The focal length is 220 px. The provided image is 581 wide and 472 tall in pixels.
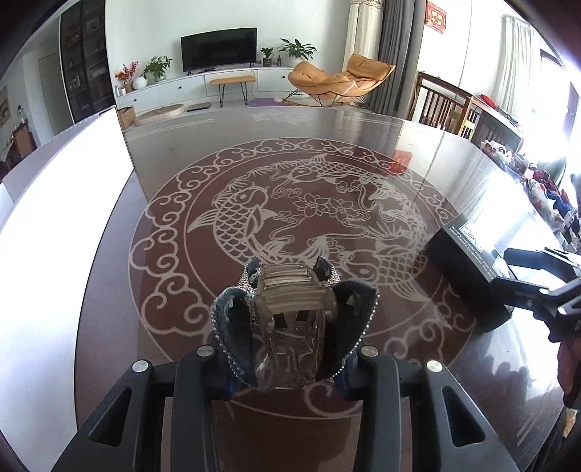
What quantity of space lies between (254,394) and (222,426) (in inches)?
1.14

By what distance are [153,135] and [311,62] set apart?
2.780 meters

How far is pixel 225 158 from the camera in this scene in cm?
26.9

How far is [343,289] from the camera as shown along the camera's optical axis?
0.089 metres

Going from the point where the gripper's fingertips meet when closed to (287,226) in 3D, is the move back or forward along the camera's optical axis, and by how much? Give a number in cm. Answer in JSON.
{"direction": "forward", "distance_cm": 6.4}

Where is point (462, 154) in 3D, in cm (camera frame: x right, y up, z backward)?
(44.2, 24.2, -38.5)

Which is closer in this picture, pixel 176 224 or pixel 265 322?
pixel 265 322

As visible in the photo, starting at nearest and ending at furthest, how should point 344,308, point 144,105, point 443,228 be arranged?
1. point 344,308
2. point 443,228
3. point 144,105

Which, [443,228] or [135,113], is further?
[135,113]

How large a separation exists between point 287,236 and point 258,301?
0.103 m

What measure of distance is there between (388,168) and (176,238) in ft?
0.914

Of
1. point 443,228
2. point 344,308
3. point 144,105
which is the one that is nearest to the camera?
point 344,308

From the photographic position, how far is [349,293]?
8.6 centimetres

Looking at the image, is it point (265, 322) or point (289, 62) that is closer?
point (265, 322)

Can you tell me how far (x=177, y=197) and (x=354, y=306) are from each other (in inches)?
8.33

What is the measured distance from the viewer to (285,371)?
0.086 m

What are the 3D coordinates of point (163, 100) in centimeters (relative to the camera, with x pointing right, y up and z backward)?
(-144.2, 180.2, -192.8)

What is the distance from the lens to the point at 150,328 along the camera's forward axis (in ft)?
0.429

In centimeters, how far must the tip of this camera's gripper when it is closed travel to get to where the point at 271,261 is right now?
4.9

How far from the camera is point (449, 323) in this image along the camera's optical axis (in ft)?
0.454

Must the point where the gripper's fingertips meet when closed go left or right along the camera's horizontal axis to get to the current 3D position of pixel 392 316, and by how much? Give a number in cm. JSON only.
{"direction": "right", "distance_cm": 7.9}

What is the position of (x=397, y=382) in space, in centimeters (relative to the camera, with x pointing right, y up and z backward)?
(3.7, -4.3, -5.7)

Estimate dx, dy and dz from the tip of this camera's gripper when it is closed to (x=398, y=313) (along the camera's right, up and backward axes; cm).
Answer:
(8.5, -1.1, -1.5)

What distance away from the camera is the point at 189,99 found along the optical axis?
2006 millimetres

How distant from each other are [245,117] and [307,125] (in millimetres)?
124

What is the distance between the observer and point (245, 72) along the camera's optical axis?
6.218 feet

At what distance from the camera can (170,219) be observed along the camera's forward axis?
196mm
